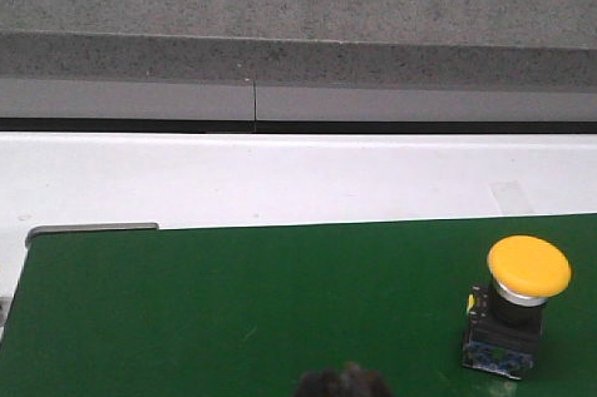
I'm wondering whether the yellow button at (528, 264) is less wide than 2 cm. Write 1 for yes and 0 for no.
0
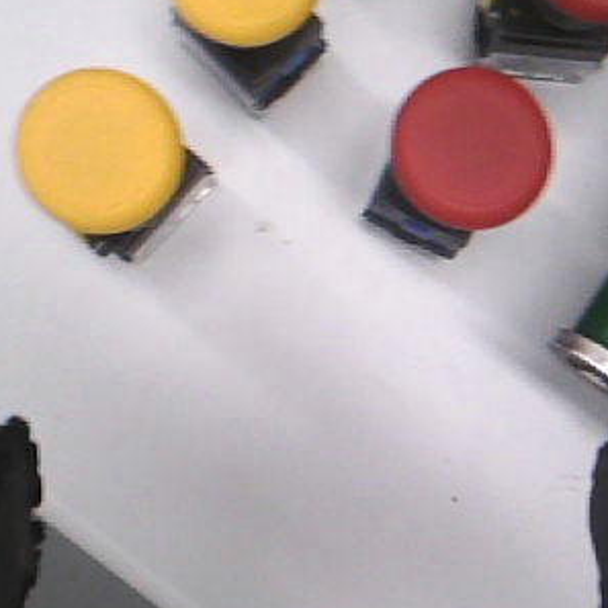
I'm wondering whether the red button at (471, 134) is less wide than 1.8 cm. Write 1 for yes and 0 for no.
0
